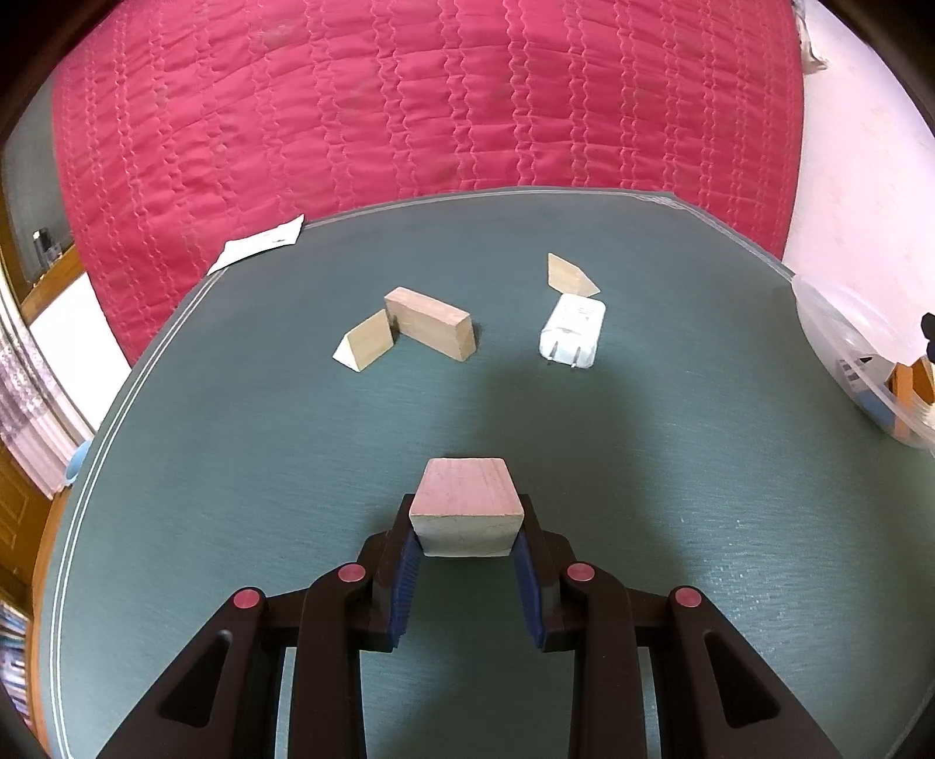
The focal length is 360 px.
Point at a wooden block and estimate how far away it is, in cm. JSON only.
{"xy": [466, 507], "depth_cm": 9.7}
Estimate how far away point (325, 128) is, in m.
0.39
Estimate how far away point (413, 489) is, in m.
0.15
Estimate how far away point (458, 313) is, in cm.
18.6
